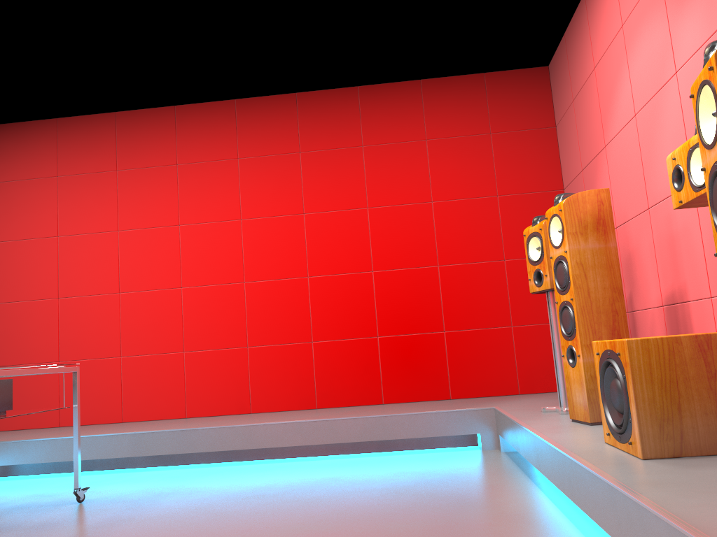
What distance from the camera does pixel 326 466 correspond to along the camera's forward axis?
3.62 metres

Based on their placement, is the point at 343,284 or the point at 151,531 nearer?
the point at 151,531

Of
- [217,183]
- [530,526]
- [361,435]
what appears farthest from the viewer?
[217,183]

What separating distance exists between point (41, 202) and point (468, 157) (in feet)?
11.3

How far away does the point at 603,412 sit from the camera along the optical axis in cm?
220

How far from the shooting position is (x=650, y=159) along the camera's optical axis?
10.1 feet

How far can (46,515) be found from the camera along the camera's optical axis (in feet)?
9.42

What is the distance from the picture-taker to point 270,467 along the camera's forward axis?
146 inches

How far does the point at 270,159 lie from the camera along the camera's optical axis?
4.93m

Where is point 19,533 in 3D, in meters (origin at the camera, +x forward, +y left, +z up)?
(2.58, 1.41, -1.10)

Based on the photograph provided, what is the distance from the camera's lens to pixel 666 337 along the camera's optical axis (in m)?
1.90

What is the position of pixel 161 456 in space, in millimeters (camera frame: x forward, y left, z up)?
(4089, 1298, -1238)

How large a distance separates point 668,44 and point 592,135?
3.82ft

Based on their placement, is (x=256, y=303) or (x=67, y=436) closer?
(x=67, y=436)

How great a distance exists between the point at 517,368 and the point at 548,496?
2088mm

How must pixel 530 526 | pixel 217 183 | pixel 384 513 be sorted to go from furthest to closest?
pixel 217 183
pixel 384 513
pixel 530 526

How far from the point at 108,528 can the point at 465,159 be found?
3494 mm

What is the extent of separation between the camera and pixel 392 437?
3.79 metres

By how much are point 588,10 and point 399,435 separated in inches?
112

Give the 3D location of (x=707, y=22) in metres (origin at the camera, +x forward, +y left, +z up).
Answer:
(2.44, -1.37, 0.97)

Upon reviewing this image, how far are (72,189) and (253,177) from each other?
1495mm

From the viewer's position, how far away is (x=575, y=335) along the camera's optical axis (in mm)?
2744

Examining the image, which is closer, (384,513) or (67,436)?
(384,513)
